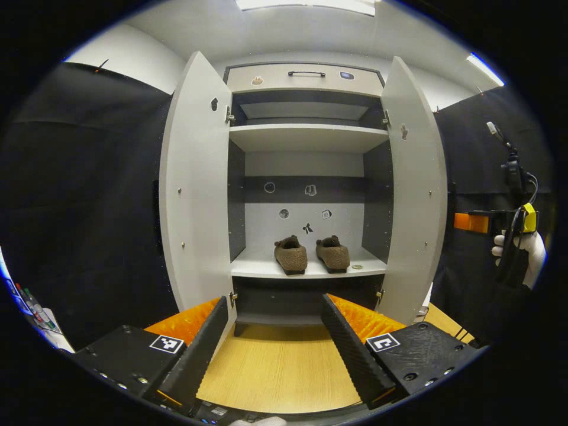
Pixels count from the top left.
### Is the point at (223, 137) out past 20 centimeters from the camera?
yes

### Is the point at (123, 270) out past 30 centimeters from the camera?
yes

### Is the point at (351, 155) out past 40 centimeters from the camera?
yes

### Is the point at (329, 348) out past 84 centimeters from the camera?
no

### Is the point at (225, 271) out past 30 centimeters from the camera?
yes

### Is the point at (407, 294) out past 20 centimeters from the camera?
yes

